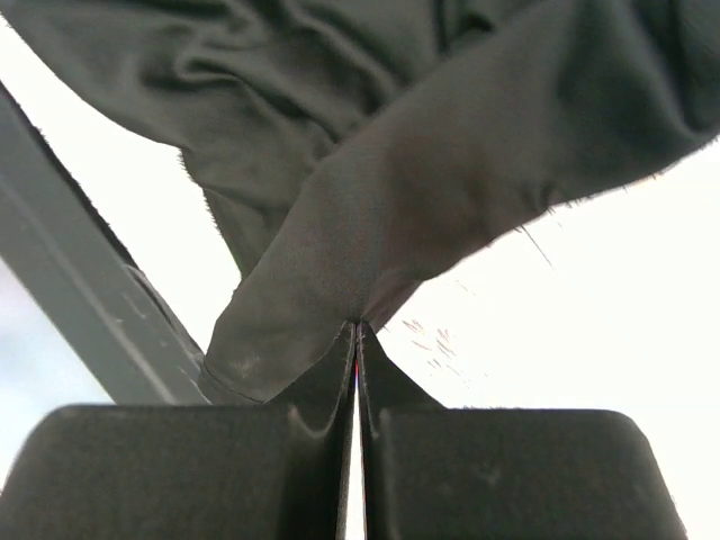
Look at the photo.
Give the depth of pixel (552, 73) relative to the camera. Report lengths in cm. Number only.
13.8
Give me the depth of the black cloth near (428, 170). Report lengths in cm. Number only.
16.3
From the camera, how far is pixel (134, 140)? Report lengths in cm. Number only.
23.1
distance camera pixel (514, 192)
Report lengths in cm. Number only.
15.8
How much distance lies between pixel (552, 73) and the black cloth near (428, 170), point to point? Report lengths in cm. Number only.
5.0
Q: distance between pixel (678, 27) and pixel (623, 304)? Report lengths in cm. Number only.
8.9
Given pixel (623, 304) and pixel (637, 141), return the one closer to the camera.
pixel (637, 141)
